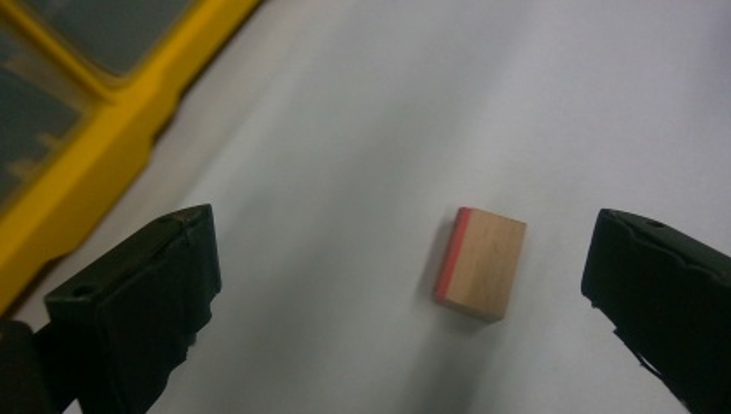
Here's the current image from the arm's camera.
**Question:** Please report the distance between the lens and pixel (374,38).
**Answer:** 7.4 in

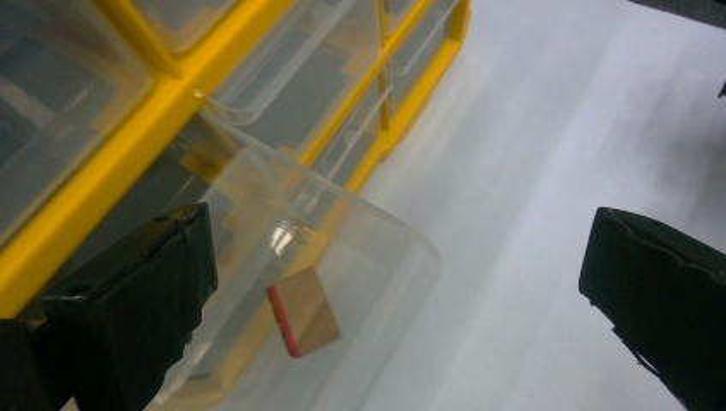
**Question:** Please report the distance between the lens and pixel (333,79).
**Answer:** 8.1 in

